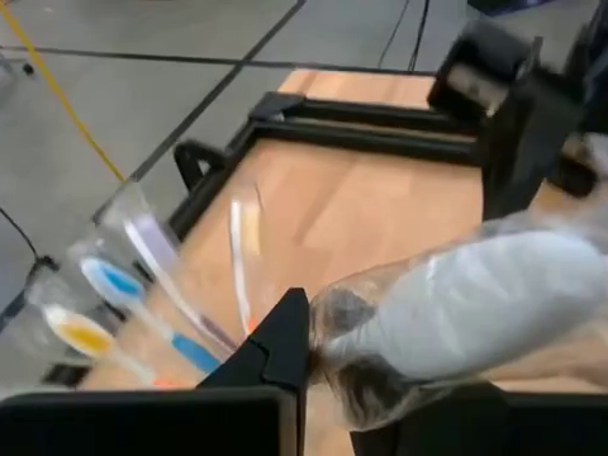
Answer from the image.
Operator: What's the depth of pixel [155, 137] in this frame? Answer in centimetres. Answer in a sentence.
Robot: The depth is 208 cm.
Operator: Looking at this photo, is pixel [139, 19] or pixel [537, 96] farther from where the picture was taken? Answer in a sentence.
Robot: That's pixel [139, 19].
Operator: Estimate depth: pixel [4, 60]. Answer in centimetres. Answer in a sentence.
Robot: It's 281 cm away.
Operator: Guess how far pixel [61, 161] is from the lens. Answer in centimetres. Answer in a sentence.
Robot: Pixel [61, 161] sits about 205 cm away.
